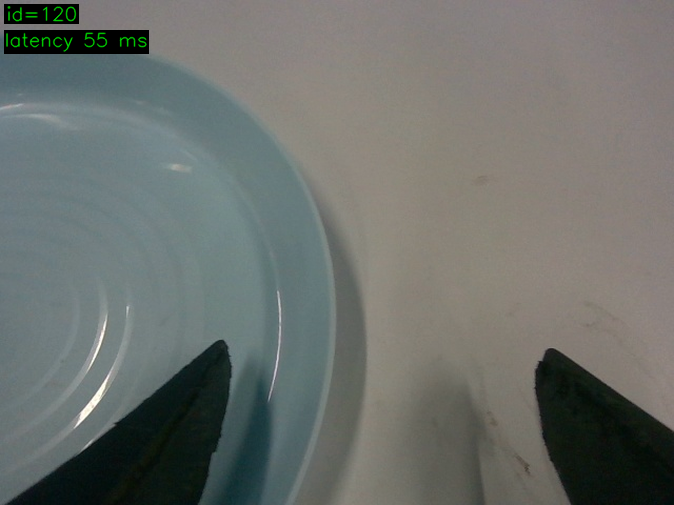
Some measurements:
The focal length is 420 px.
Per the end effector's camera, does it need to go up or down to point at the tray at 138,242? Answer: up
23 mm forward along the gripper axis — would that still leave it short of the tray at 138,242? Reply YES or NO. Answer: YES
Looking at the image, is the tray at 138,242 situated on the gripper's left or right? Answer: left
